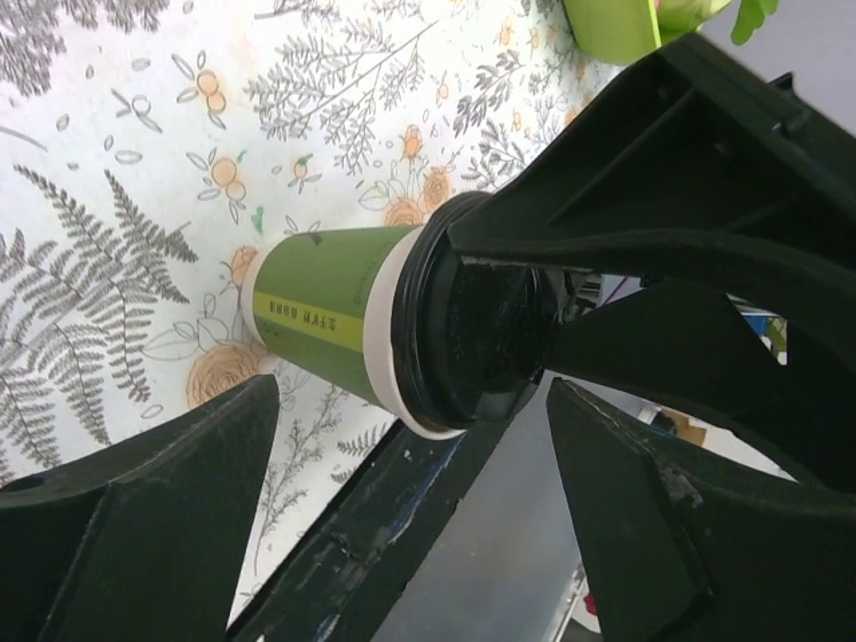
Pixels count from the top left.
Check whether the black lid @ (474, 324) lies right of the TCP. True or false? true
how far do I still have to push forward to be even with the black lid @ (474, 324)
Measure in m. 0.035
